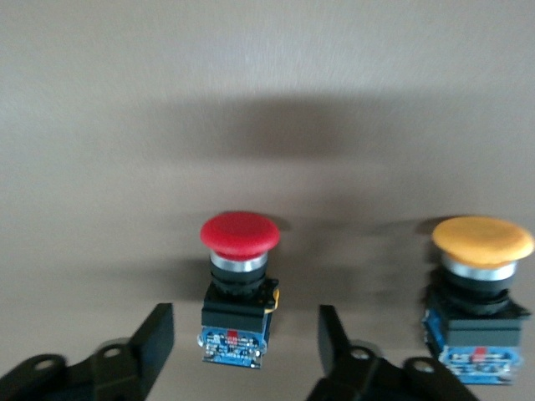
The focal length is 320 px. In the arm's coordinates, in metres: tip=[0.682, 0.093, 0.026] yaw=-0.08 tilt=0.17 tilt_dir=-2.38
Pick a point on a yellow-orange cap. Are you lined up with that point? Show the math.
Yellow-orange cap: pixel (482, 241)
Where the gripper would land: (248, 318)
Error right in the image ≈ 0.109 m
Error up in the image ≈ 0.044 m
Image right, in the arm's axes = (cos(yaw), sin(yaw)) = (cos(-0.08), sin(-0.08)) = (0.997, -0.080)
Image up, in the arm's axes = (-sin(yaw), cos(yaw)) = (0.080, 0.997)
Move = error right * image right + error up * image up = 0.109 * (0.997, -0.080) + 0.044 * (0.080, 0.997) = (0.112, 0.035) m
Goal = tip + move = (0.682, 0.093) + (0.112, 0.035) = (0.794, 0.128) m
Length of the move = sqrt(0.112^2 + 0.035^2) = 0.117 m
Lined up (within 0.02 m)? 0.117 >= 0.02, so no
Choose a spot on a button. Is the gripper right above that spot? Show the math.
Button: pixel (238, 281)
Where the gripper would land: (248, 318)
Error right in the image ≈ -0.005 m
Error up in the image ≈ 0.021 m
Image right, in the arm's axes = (cos(yaw), sin(yaw)) = (cos(-0.08), sin(-0.08)) = (0.997, -0.080)
Image up, in the arm's axes = (-sin(yaw), cos(yaw)) = (0.080, 0.997)
Move = error right * image right + error up * image up = -0.005 * (0.997, -0.080) + 0.021 * (0.080, 0.997) = (-0.003, 0.021) m
Goal = tip + move = (0.682, 0.093) + (-0.003, 0.021) = (0.679, 0.114) m
Length of the move = sqrt((-0.003)^2 + 0.021^2) = 0.021 m
Lined up (within 0.02 m)? 0.021 >= 0.02, so no
